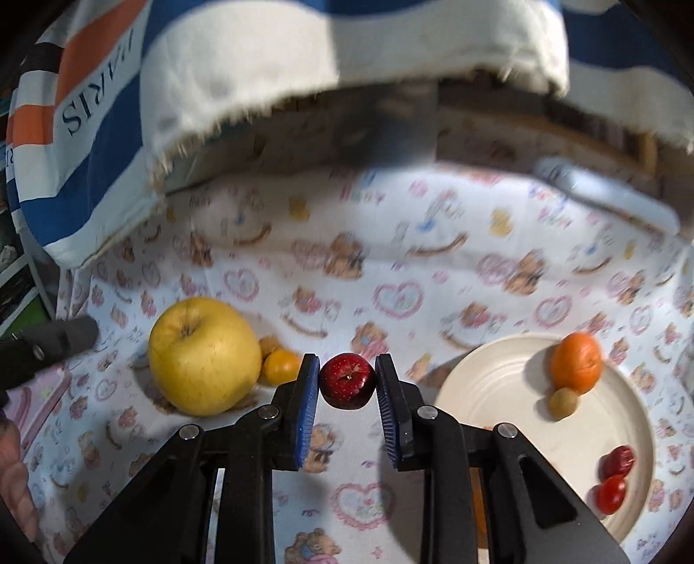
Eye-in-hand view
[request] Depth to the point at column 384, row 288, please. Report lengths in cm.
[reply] Maybe 19.0 centimetres.
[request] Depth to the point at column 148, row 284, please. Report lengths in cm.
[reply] Maybe 24.7 centimetres.
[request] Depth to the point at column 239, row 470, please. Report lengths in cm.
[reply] Maybe 5.3 centimetres.
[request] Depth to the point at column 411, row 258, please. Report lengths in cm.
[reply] Maybe 17.3 centimetres.
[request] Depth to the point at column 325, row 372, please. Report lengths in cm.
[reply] Maybe 11.5 centimetres.
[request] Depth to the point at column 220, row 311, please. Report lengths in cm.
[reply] Maybe 16.4 centimetres.
